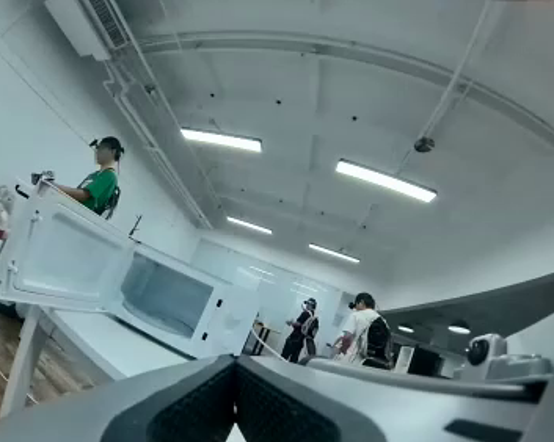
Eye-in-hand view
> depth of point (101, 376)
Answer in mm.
318 mm.
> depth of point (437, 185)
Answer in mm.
3178 mm.
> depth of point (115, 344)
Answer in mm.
401 mm.
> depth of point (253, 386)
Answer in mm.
86 mm.
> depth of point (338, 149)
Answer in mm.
3484 mm.
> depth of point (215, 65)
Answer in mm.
2772 mm.
